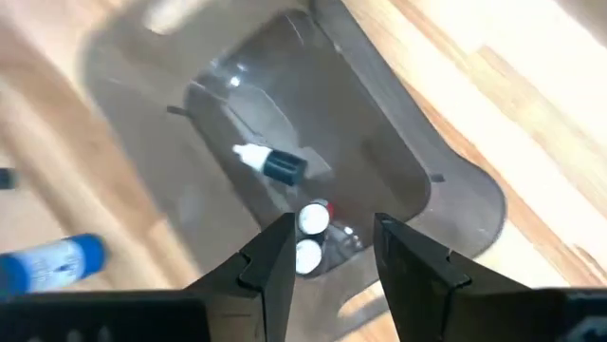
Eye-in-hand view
Which direction along each gripper axis, and how far, to get the fingertips on the bottle at 39,269? Measure in cm. Number only. Positive means right and up and forward. [-18.7, -7.4, 6.8]
